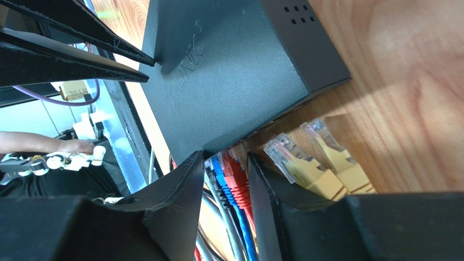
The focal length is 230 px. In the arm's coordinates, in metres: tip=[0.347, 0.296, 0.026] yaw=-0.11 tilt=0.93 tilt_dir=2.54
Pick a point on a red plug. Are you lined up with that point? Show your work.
Red plug: at (236, 178)
Where the gripper would land if it went straight down: (228, 156)
Offset right in the image ≈ 0.014 m
Offset up in the image ≈ -0.006 m
Image right, in the arm's axes = (cos(yaw), sin(yaw)) = (cos(-0.11), sin(-0.11)) = (0.994, -0.110)
Image up, in the arm's axes = (-sin(yaw), cos(yaw)) = (0.110, 0.994)
Move = offset right × image right + offset up × image up = 0.014 × (0.994, -0.110) + (-0.006) × (0.110, 0.994) = (0.013, -0.008) m
New position = tip + move = (0.347, 0.296) + (0.013, -0.008) = (0.360, 0.288) m
Length of the move = √(0.013² + (-0.008)²) = 0.015 m
Lined up (within 0.02 m)? 0.015 < 0.02, so yes
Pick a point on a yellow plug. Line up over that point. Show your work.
Yellow plug: at (350, 174)
Where the gripper would land if it went straight down: (228, 156)
Offset right in the image ≈ 0.073 m
Offset up in the image ≈ 0.031 m, ignoring height (the point only appears below the landing spot because of the viewpoint)
Image right, in the arm's axes = (cos(yaw), sin(yaw)) = (cos(-0.11), sin(-0.11)) = (0.994, -0.110)
Image up, in the arm's axes = (-sin(yaw), cos(yaw)) = (0.110, 0.994)
Move = offset right × image right + offset up × image up = 0.073 × (0.994, -0.110) + 0.031 × (0.110, 0.994) = (0.076, 0.023) m
New position = tip + move = (0.347, 0.296) + (0.076, 0.023) = (0.423, 0.319) m
Length of the move = √(0.076² + 0.023²) = 0.079 m
Lined up already (within 0.02 m)? 0.079 ≥ 0.02, so no
